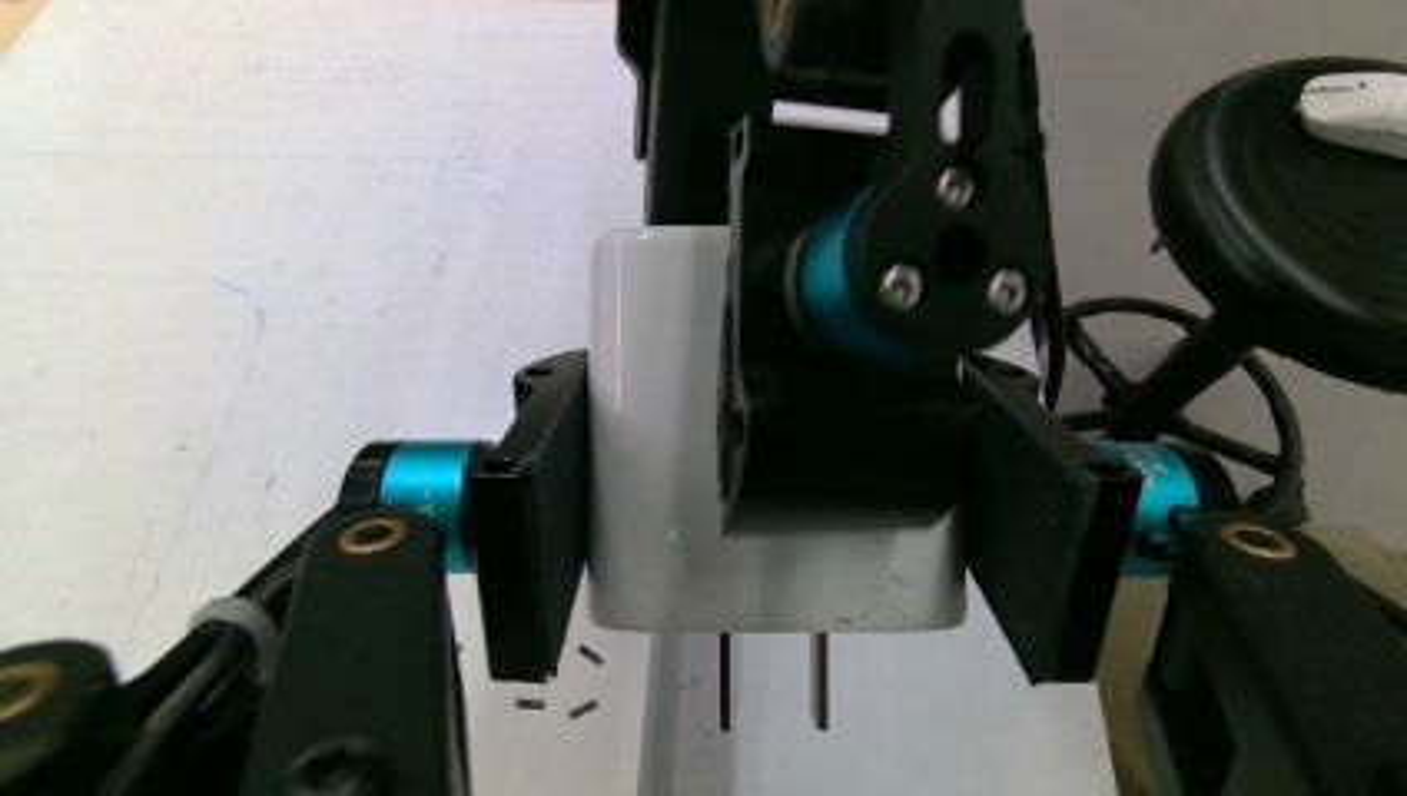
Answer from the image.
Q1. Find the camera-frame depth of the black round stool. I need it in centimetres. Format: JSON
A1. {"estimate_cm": 51.1}

